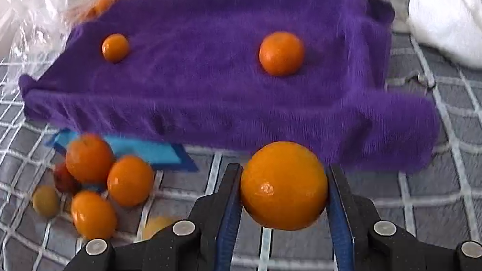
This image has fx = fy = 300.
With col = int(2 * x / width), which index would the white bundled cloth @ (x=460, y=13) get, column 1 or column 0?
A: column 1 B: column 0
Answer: A: column 1
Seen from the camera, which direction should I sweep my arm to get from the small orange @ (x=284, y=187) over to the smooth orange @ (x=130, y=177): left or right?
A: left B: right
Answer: A: left
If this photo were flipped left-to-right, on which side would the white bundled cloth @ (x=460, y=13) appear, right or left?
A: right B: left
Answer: B: left
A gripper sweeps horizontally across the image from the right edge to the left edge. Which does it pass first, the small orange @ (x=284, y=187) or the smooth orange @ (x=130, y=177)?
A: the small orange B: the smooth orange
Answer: A: the small orange
